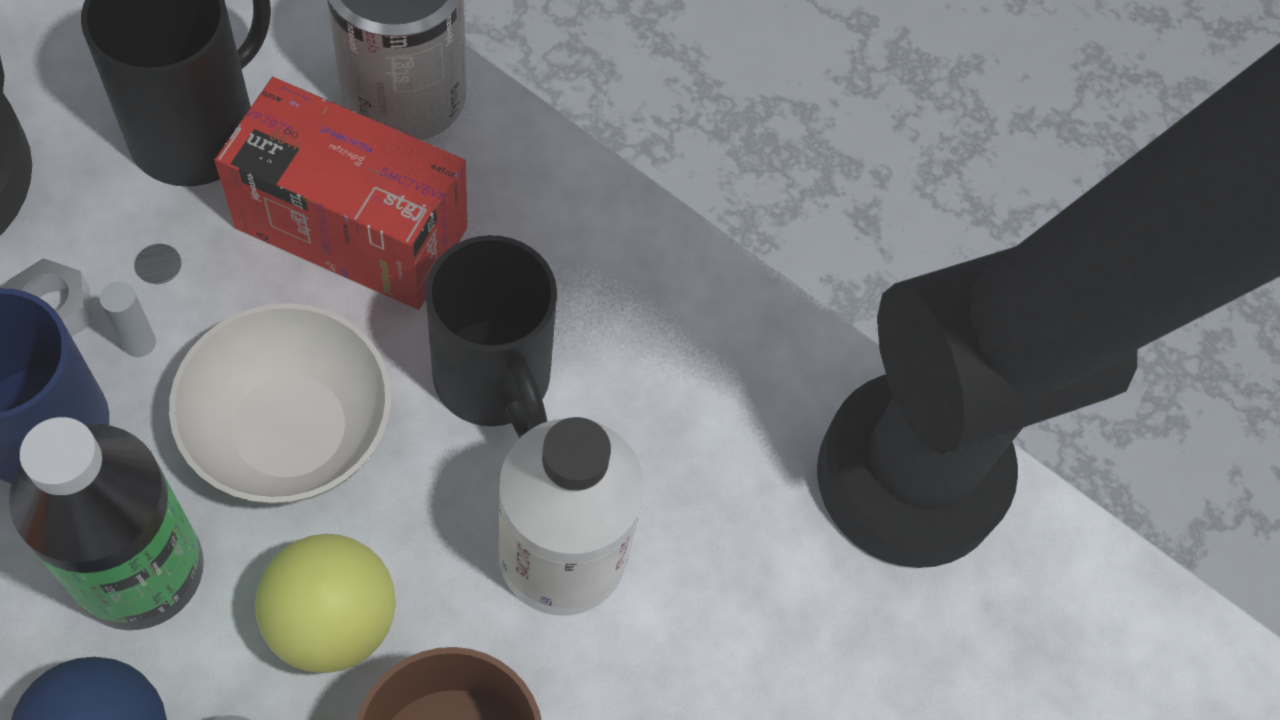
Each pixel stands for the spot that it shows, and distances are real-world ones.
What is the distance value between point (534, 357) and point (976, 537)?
247 mm

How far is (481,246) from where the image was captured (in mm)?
771

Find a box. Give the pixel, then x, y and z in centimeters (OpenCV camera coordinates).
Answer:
(343, 191), at (-15.6, -8.8, 79.5)

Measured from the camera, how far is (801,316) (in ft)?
2.858

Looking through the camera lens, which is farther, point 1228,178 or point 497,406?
point 497,406

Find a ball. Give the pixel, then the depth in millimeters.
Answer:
(325,603), 708 millimeters

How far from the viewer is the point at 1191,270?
488mm

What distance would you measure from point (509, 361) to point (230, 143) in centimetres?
19.6

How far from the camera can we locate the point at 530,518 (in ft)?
2.258

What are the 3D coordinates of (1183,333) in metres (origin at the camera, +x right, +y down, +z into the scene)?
(0.643, -0.031, 1.795)

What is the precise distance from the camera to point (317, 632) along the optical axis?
2.325 ft

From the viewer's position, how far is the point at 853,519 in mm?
790

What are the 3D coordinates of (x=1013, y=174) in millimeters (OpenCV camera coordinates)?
(461, -229, 1871)

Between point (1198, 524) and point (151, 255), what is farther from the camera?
point (1198, 524)

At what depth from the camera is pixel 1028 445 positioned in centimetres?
171.4

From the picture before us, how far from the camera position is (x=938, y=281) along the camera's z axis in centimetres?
65.3

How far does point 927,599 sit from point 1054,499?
3.79 inches

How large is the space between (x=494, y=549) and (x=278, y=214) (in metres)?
0.216

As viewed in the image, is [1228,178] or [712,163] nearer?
[1228,178]
